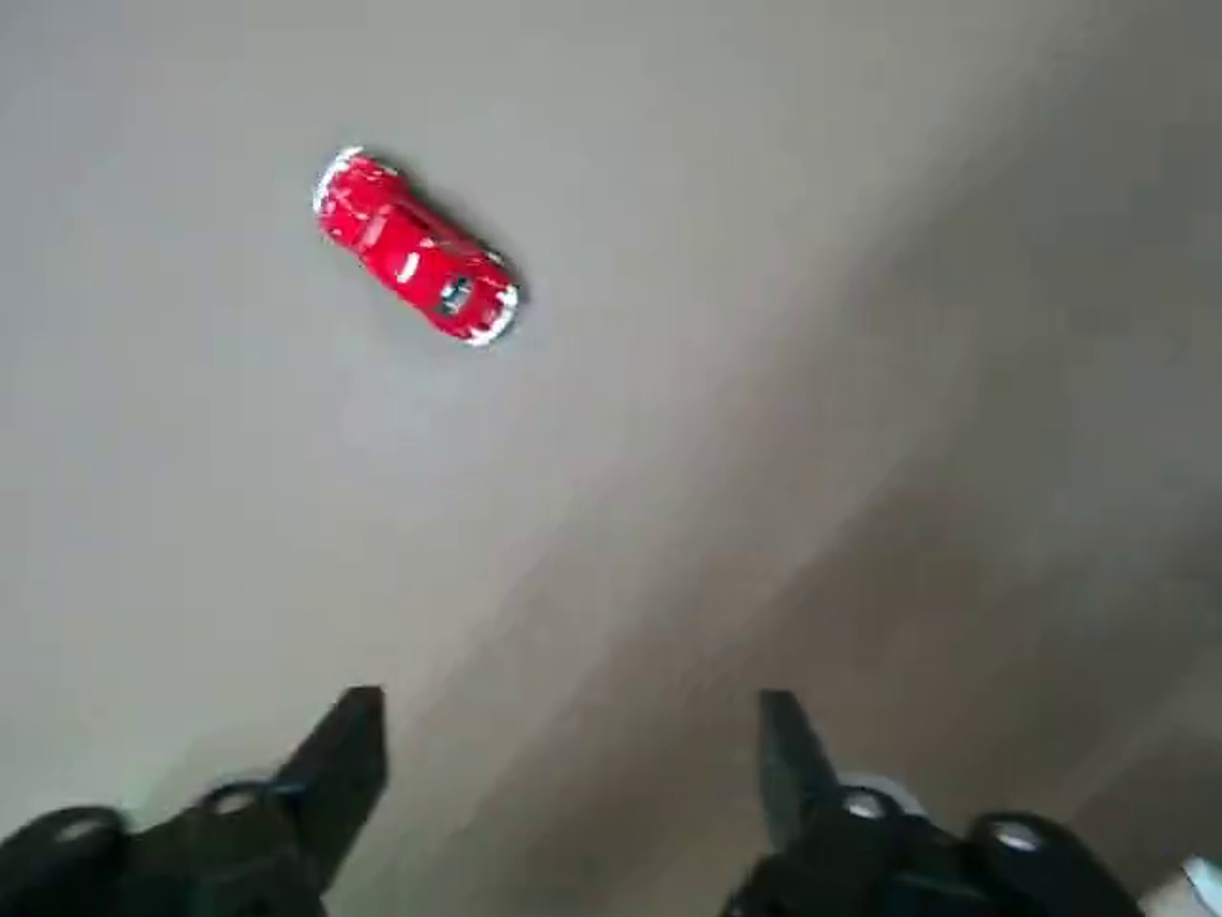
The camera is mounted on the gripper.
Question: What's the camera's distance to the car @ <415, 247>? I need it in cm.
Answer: From where the picture was taken, the car @ <415, 247> is about 36.6 cm away.

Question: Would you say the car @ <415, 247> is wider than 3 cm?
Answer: Yes

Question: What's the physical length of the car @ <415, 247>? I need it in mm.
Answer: The longest measurement of the car @ <415, 247> is around 119 mm.

